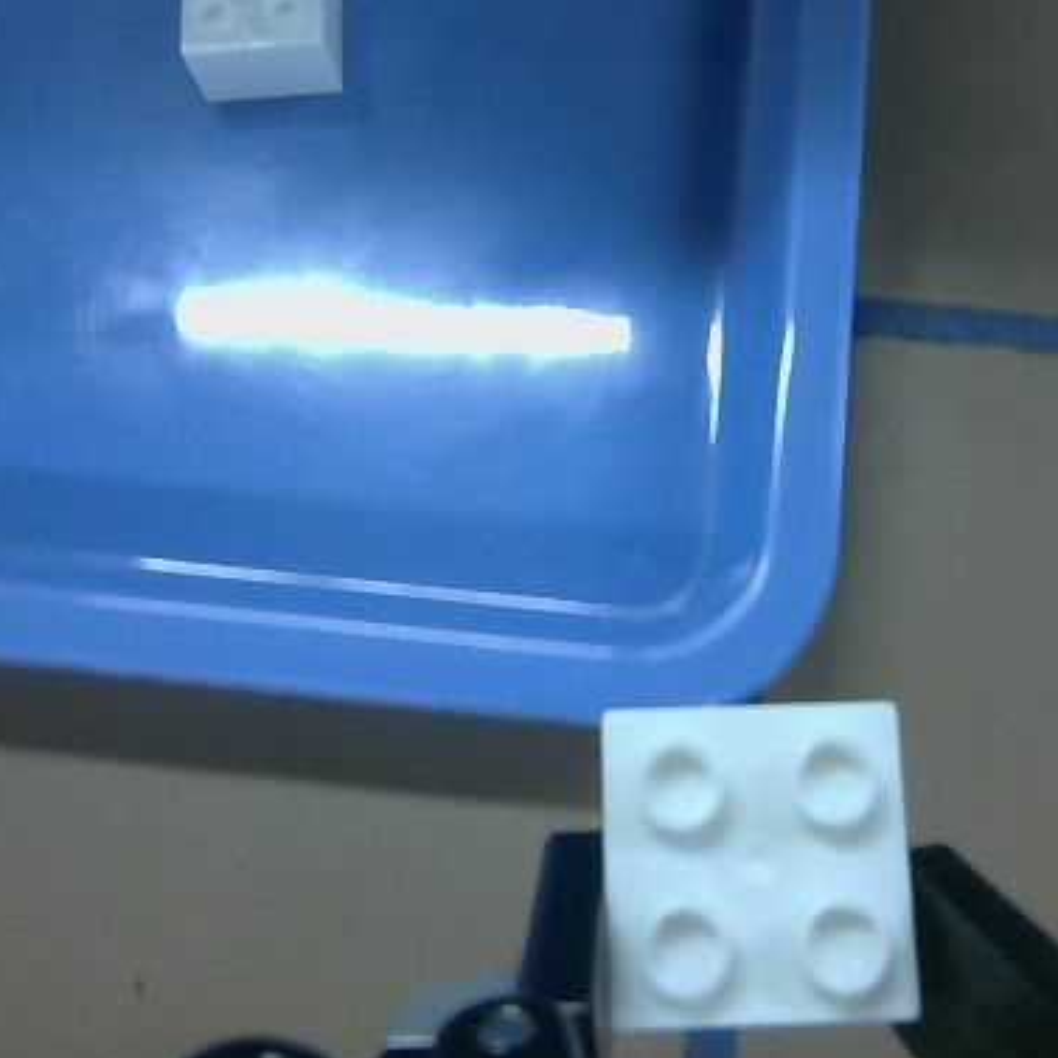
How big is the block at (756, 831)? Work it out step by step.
Actual size ≈ 3.1 cm
Edges: (752, 708), (764, 1025)
Apparent size = √((764 − 752)² + (1025 − 708)²) = 317 px
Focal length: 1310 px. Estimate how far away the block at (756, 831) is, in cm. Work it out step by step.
Depth = focal length × actual size ÷ apparent size = 1310 × 3.1 ÷ 317 = 12.8 cm
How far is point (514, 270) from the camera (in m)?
0.293
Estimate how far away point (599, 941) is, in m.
0.134
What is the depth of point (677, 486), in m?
0.275
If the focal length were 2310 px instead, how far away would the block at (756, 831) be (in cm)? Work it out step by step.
Depth = focal length × actual size ÷ apparent size = 2310 × 3.1 ÷ 317 = 22.6 cm
